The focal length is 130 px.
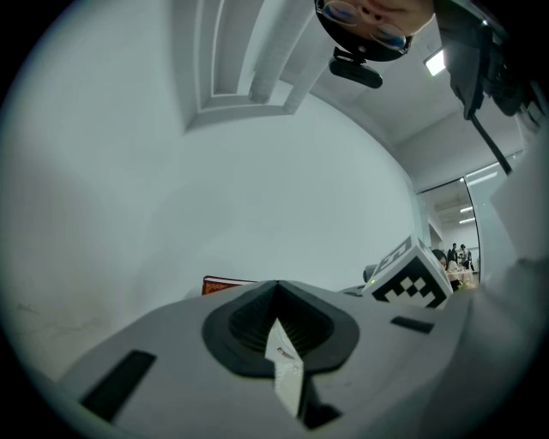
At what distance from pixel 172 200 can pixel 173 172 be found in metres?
0.113

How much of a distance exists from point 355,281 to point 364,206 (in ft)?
1.611

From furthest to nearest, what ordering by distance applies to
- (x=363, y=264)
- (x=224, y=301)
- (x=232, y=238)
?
(x=363, y=264)
(x=232, y=238)
(x=224, y=301)

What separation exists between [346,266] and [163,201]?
0.868 meters

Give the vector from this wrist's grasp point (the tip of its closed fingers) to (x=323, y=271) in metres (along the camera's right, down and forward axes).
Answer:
(0.222, 0.192, 0.442)

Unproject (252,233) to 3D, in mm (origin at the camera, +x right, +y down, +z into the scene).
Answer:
(-79, 57, 470)

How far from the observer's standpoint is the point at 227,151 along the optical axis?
50.7 cm

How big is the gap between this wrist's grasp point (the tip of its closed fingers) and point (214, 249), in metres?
0.366

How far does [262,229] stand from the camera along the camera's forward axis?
1.601 feet

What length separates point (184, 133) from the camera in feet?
1.474

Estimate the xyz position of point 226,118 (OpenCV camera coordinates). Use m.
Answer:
(-0.244, -0.508, 0.541)

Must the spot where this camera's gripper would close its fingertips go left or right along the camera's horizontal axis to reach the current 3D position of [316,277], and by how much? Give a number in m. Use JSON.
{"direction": "right", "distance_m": 0.178}

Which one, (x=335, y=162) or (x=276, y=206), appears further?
(x=335, y=162)

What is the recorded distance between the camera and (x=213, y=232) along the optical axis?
0.418 metres

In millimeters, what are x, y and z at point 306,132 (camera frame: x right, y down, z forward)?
(207, -546, 721)

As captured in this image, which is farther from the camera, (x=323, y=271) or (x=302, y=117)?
(x=302, y=117)

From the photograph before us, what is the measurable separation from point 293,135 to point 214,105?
483 millimetres

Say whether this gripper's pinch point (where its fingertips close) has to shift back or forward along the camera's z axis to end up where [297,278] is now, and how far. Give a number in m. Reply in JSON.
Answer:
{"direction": "forward", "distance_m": 0.386}

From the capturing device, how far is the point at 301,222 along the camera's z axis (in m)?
0.562

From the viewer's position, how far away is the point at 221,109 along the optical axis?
544 millimetres

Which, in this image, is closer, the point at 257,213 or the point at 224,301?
the point at 224,301

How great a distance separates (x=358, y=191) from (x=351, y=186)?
7.2cm

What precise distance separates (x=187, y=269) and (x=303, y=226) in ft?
1.553

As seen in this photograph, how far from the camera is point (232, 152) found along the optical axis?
1.683 feet

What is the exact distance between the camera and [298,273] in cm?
50.4

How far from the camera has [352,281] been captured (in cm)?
60.9

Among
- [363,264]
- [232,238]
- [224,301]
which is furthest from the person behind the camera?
[363,264]
